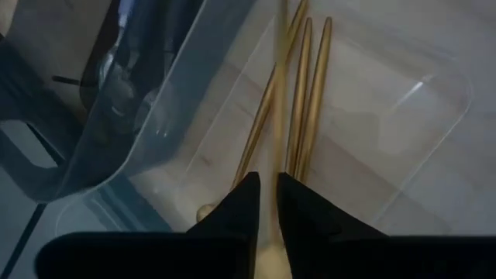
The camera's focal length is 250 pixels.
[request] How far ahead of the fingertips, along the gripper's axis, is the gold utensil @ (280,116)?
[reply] 56 mm
